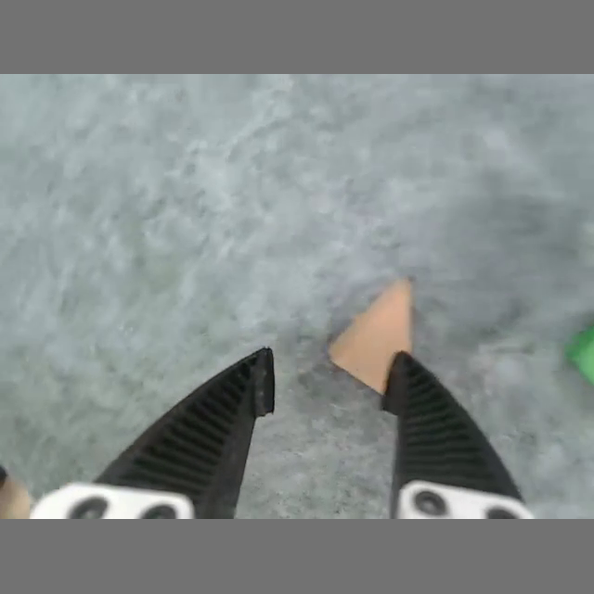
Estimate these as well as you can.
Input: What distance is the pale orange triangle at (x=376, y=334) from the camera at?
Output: 13.9 cm or so.
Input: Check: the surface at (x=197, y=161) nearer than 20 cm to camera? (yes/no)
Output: yes
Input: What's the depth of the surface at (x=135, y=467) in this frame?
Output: 8.1 cm, roughly.
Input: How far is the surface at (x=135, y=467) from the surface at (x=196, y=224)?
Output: 6.9 cm
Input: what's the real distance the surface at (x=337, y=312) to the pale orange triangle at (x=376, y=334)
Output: About 1.5 cm, straight-line.
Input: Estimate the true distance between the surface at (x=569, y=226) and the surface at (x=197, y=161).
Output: Somewhere around 11.8 cm.
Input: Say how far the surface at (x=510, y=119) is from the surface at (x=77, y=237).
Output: 13.0 cm
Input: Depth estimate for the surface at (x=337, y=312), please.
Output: I'd estimate 13.7 cm.
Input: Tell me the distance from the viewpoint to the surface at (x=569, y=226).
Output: Estimated at 13.5 cm.
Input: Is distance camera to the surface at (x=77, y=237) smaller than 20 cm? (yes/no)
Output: yes
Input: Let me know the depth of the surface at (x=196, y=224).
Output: It's roughly 12.3 cm from the lens.
